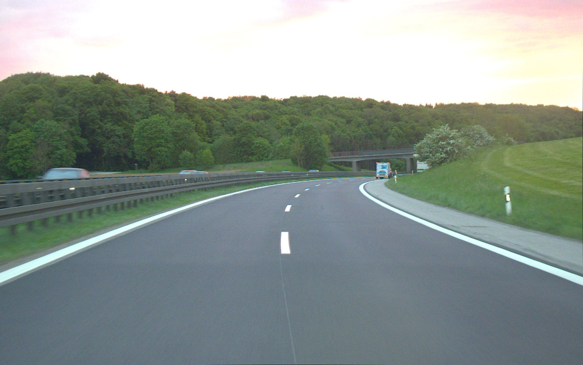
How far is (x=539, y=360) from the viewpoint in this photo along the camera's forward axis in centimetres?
844

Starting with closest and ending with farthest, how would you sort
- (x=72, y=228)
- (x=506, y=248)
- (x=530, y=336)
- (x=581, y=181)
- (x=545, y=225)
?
(x=530, y=336)
(x=506, y=248)
(x=72, y=228)
(x=545, y=225)
(x=581, y=181)

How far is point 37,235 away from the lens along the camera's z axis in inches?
799

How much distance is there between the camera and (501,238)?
22.8 meters

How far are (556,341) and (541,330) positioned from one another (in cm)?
58

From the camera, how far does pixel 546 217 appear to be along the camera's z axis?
26714 millimetres

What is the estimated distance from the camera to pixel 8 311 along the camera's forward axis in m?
10.8

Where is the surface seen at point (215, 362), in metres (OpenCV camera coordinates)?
(-0.58, 1.43, 8.16)

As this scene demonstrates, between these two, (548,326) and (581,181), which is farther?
(581,181)

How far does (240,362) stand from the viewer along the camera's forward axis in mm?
8122

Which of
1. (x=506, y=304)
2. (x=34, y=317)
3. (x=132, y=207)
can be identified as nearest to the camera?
(x=34, y=317)

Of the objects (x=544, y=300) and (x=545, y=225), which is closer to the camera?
(x=544, y=300)

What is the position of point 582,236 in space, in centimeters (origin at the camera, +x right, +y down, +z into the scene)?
(637, 124, 2265)

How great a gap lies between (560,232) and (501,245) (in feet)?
14.8

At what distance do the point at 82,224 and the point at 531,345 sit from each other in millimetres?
16655

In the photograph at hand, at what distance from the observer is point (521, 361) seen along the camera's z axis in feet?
27.1

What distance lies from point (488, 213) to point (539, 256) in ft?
49.6

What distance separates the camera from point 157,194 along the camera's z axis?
36.3m

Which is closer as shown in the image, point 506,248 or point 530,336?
point 530,336

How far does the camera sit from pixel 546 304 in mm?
11779

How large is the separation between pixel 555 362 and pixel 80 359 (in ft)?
12.3

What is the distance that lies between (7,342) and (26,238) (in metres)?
10.2

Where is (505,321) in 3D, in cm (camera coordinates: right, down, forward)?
(219, 143, 1055)
